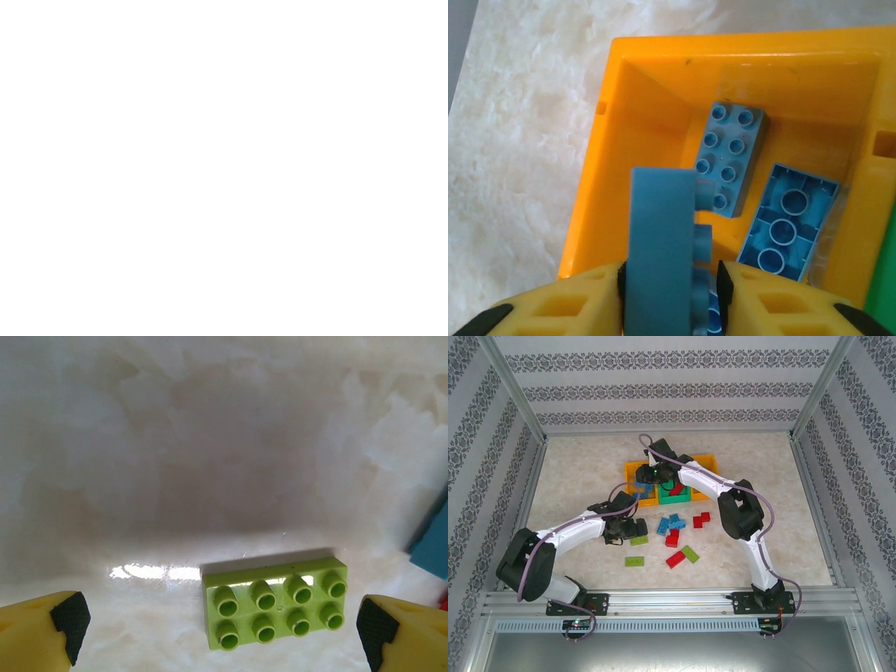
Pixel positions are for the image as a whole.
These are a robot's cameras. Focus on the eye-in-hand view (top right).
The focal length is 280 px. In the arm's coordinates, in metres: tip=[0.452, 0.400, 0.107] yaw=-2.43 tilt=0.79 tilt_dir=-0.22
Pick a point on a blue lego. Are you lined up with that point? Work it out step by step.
Blue lego: pixel (661, 245)
Spot straight below the gripper: (673, 275)
Gap right in the picture ~ 0.006 m (measured in the arm's xy plane; from this camera angle, the point appears left of the landing spot)
Gap up in the picture ~ 0.011 m
Picture right, in the arm's axes = (cos(yaw), sin(yaw)) = (cos(-2.43), sin(-2.43)) = (-0.757, -0.653)
Picture up, in the arm's axes = (-sin(yaw), cos(yaw)) = (0.653, -0.757)
Move = gap right * picture right + gap up * picture up = 0.006 * (-0.757, -0.653) + 0.011 * (0.653, -0.757) = (0.003, -0.012) m
New position = tip + move = (0.452, 0.400) + (0.003, -0.012) = (0.455, 0.388) m
Distance to move = sqrt(0.003**2 + (-0.012)**2) = 0.012 m
Lined up (within 0.02 m)? 0.012 < 0.02, so yes
